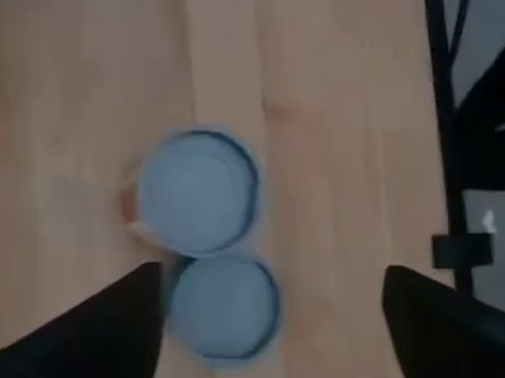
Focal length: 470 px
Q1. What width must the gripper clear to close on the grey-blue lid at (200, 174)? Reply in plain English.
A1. Around 60 mm, I'd say.

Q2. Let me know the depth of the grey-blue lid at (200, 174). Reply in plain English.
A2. Maybe 230 mm.

